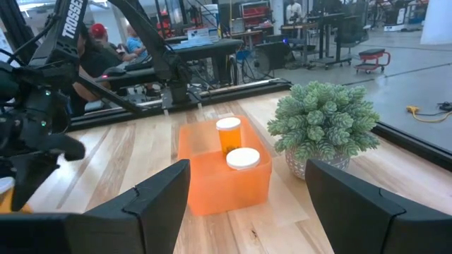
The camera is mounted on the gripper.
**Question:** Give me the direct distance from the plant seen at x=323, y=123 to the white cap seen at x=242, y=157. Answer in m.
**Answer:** 0.119 m

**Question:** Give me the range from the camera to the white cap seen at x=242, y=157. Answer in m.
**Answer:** I'd say 0.329 m.

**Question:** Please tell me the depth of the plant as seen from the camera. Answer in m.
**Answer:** Roughly 0.299 m.

